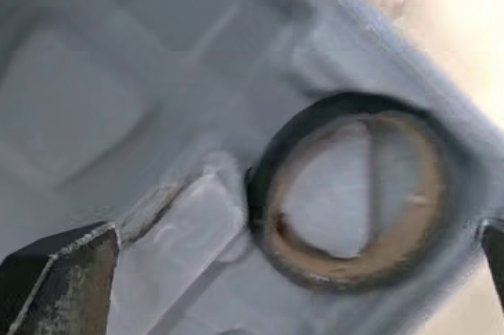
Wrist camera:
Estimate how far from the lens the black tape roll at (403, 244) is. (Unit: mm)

121

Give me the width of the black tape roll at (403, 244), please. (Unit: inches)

1.7

